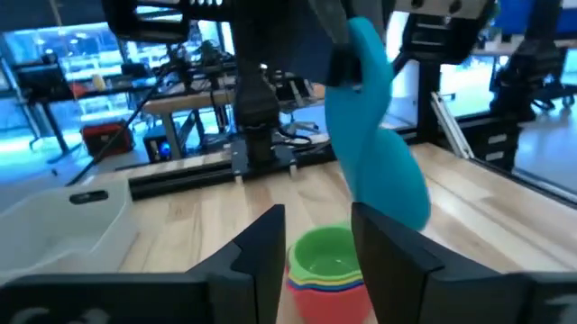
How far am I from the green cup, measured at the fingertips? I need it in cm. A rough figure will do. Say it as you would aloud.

Nineteen centimetres

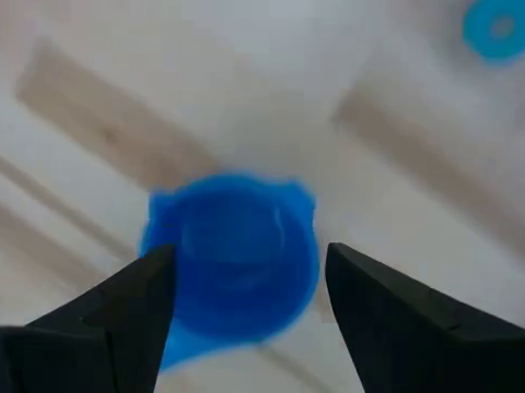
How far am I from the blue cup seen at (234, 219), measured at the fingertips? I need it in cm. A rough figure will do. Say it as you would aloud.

Eight centimetres

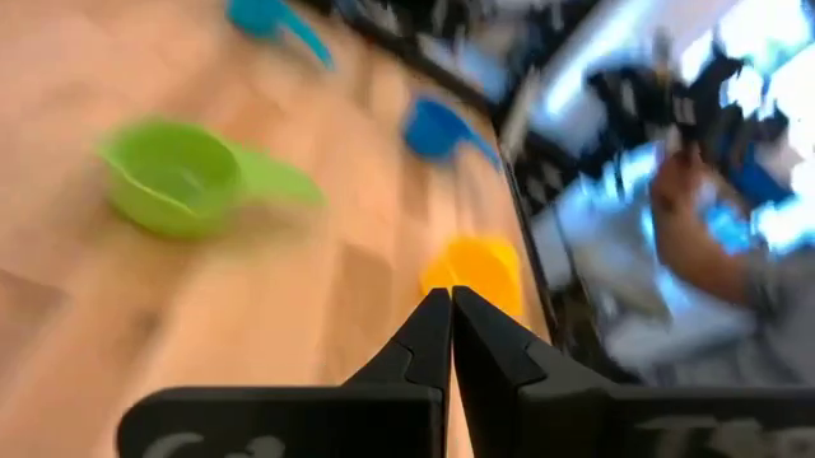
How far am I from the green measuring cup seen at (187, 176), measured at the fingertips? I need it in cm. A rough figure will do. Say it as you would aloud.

Twenty-four centimetres

